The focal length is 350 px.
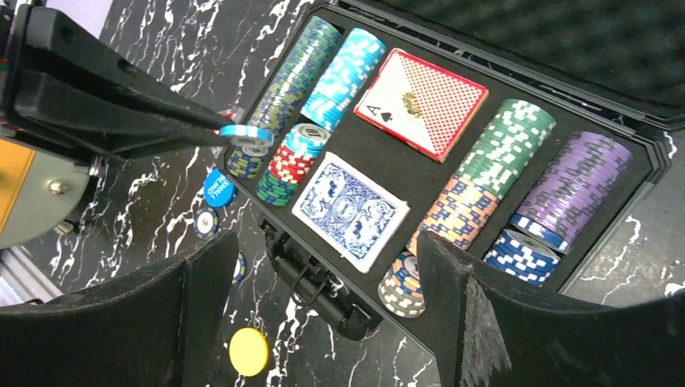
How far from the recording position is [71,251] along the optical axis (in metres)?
0.567

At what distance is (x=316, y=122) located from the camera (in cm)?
34.8

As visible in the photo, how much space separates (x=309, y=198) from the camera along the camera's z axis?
0.315m

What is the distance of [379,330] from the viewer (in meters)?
0.331

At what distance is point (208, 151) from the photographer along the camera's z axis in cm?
46.3

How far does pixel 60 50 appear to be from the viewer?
17.4 centimetres

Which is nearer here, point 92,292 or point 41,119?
point 92,292

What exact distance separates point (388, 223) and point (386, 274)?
4.0 cm

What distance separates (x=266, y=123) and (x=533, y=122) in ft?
0.759

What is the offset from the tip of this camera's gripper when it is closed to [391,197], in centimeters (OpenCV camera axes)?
(4.7, -1.7, 13.3)

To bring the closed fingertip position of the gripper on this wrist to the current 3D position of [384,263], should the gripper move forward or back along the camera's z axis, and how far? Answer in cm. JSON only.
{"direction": "forward", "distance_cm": 13.4}

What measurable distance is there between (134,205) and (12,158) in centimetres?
15.2

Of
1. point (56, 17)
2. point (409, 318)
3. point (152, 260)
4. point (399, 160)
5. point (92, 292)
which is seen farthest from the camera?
point (152, 260)

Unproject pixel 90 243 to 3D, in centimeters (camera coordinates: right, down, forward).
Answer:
(-40.0, 7.3, 54.8)

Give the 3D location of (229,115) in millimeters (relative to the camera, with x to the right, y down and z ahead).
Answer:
(-144, -104, 445)

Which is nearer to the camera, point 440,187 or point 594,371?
point 594,371

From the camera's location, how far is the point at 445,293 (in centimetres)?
10.9

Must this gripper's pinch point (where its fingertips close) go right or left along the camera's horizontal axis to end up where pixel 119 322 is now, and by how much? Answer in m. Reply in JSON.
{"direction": "left", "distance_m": 0.038}

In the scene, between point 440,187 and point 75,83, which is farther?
point 440,187

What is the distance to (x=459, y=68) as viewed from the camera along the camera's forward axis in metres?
0.282

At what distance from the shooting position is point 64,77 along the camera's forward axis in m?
0.187

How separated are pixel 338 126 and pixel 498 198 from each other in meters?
0.151

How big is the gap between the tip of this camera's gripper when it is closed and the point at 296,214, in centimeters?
17.4

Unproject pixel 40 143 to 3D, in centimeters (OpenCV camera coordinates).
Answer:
(-17.3, -3.1, 19.9)

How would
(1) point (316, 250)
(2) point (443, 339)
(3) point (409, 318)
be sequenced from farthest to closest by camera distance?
(1) point (316, 250) → (3) point (409, 318) → (2) point (443, 339)

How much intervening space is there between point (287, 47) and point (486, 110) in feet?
0.696

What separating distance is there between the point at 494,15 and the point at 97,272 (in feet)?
2.011
